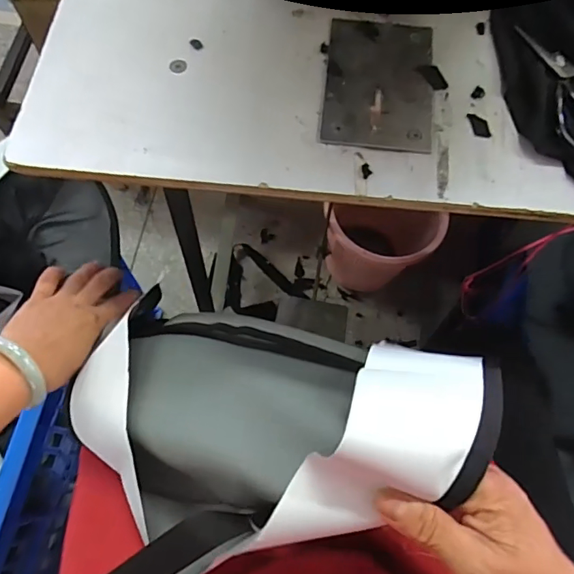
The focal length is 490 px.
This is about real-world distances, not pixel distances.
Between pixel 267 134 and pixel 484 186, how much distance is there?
0.602 ft

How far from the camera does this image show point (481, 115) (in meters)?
0.419

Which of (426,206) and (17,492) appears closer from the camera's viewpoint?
(426,206)

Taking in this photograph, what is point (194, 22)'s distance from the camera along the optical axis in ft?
1.498

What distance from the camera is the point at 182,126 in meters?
0.417

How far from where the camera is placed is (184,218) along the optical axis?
24.81 inches

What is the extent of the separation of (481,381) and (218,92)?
0.319 meters

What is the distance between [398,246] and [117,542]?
0.852 meters

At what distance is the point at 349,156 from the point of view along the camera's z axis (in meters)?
0.402

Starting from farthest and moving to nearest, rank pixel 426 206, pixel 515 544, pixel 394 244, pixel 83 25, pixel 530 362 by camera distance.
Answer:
1. pixel 394 244
2. pixel 530 362
3. pixel 83 25
4. pixel 426 206
5. pixel 515 544

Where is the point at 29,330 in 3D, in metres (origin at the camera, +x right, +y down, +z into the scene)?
(-0.225, 0.038, 0.428)

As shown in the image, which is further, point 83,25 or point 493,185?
point 83,25

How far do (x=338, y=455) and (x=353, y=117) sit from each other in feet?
0.911

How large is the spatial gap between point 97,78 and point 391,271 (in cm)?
75.3

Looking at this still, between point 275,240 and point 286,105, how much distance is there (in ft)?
2.324

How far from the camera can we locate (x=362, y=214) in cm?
108.9

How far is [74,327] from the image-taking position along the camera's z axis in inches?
17.53

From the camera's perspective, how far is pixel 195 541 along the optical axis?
0.308 m

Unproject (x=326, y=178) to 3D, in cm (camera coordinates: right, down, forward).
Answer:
(3.2, -8.8, 39.5)

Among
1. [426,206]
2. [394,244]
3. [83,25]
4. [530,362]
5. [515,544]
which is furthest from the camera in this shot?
[394,244]

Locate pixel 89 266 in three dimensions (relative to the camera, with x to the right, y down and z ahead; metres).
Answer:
(-0.207, -0.022, 0.513)

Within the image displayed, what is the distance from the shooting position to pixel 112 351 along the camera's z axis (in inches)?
16.99

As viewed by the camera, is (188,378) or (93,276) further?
(93,276)
